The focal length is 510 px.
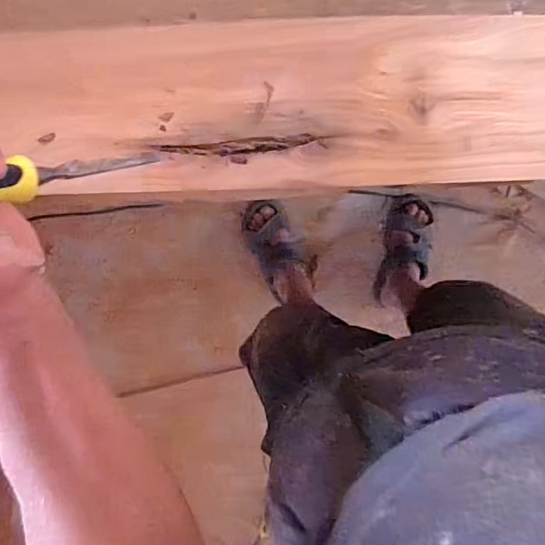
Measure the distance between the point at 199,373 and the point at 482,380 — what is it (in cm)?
104.3

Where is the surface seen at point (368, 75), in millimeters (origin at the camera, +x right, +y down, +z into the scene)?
(83, -175, 452)

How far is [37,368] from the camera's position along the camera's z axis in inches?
10.13

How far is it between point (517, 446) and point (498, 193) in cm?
113.1

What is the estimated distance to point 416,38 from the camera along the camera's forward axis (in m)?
0.449

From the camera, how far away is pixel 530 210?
1.379 meters

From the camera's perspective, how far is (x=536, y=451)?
13.18 inches

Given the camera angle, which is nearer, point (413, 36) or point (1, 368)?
point (1, 368)

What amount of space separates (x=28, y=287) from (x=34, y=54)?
0.294 m

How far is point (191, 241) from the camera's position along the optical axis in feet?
4.328

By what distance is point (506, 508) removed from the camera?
314 mm

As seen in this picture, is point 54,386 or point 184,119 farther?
point 184,119

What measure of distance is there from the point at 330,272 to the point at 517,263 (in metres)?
0.458

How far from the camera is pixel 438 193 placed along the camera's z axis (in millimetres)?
1364

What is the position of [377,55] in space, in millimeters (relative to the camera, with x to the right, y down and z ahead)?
(90, -192, 448)

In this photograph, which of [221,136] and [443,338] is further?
[443,338]

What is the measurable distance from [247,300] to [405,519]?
1.037 m

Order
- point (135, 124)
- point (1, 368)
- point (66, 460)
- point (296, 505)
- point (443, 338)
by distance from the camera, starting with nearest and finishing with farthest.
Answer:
point (1, 368) → point (66, 460) → point (135, 124) → point (296, 505) → point (443, 338)

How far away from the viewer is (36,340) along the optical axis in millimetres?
256

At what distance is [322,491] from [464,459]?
0.156 meters

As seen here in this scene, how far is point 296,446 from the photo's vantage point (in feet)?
1.721

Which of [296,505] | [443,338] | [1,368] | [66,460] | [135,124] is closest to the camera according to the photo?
[1,368]

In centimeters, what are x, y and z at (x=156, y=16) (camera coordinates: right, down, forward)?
(-13.8, -30.6, 56.1)
